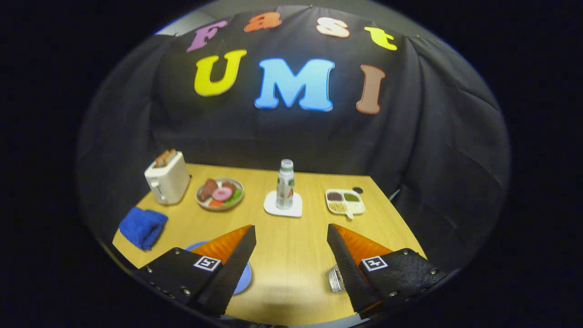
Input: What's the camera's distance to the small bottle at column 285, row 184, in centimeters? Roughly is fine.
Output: 46
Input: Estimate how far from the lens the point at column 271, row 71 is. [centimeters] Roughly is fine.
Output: 52
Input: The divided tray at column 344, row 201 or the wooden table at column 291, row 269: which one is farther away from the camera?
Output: divided tray
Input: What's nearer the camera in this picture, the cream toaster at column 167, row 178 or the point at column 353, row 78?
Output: cream toaster at column 167, row 178
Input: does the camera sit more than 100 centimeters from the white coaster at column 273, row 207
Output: no
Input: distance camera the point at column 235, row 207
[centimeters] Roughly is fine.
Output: 51
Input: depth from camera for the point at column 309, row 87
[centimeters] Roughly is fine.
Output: 56
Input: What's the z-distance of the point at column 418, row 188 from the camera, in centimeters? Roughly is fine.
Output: 56
